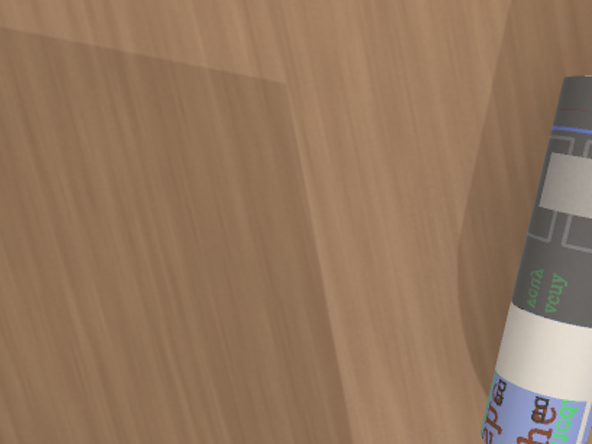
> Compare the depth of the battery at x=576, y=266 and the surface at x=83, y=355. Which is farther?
The surface at x=83, y=355 is the farther one.
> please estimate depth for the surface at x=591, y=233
I'd say 113 millimetres.
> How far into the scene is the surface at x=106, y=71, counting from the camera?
Depth: 131 millimetres.
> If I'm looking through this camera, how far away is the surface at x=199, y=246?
The surface at x=199, y=246 sits about 134 millimetres away.
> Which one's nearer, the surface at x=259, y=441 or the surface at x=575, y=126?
The surface at x=575, y=126 is closest.
